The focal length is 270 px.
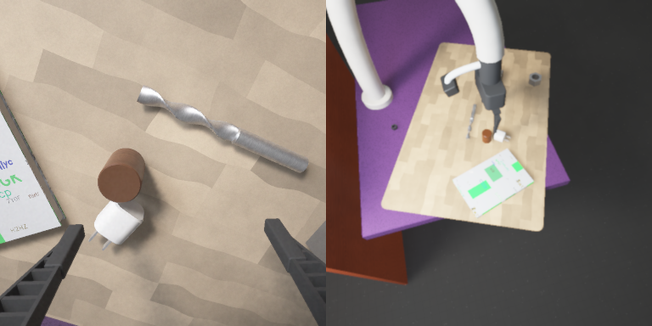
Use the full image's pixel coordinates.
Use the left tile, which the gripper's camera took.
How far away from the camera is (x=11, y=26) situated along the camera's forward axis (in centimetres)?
17.0

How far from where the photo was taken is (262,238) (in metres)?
0.22

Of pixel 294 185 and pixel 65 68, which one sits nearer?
pixel 65 68

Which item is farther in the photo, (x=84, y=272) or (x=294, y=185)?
(x=84, y=272)

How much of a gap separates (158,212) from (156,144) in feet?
0.19

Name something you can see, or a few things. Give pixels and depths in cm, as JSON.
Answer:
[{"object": "plug", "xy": [118, 222], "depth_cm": 18.9}, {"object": "cylinder", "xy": [122, 176], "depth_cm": 16.7}]

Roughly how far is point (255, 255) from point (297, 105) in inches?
5.06

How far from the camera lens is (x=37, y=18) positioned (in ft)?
0.55

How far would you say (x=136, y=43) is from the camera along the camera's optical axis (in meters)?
0.17

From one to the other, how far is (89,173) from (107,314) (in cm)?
14.2

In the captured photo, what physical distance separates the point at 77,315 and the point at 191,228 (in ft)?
0.46

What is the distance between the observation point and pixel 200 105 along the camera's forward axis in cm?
18.5

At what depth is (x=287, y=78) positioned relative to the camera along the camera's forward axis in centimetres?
17.8

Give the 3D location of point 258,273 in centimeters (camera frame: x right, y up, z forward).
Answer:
(8.5, -9.8, 23.4)

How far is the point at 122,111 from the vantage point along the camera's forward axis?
18.7 centimetres

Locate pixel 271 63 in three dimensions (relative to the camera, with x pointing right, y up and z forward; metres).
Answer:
(0.072, 0.066, 0.175)

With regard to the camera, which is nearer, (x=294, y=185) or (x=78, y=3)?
(x=78, y=3)

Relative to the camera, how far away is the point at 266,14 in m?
0.17
